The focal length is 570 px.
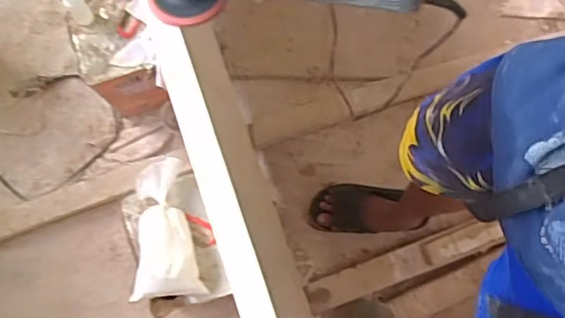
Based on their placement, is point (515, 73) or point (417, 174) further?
point (417, 174)

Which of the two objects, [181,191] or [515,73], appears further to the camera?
[181,191]

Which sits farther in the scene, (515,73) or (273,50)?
(273,50)

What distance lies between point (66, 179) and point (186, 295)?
48.4cm

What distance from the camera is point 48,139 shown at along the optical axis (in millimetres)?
1357

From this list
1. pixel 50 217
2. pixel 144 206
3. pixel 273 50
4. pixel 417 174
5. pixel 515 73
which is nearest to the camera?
pixel 515 73

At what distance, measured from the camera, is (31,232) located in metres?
1.279

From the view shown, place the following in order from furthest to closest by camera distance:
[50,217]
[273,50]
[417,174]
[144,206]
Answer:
[273,50], [50,217], [144,206], [417,174]

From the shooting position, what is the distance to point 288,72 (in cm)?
142.9

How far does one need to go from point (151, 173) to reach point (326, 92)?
54.8 cm

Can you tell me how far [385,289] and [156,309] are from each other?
531mm

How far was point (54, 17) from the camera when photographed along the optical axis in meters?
1.399

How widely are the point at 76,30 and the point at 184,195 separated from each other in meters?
0.408

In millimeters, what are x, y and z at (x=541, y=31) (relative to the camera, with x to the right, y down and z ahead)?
(668, -329, 1490)

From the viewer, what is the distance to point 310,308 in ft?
4.223

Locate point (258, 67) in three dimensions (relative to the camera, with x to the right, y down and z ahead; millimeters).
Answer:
(-59, -227, 1410)

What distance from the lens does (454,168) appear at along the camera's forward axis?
70.5 cm

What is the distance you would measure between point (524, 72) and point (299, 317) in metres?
0.885

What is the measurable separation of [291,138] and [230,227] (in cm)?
72.6

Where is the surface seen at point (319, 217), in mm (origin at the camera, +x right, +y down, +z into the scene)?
(84, 132, 1311)

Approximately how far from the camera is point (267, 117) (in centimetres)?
135.3

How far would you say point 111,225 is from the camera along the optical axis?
4.285 ft

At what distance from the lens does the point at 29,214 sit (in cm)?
128.3
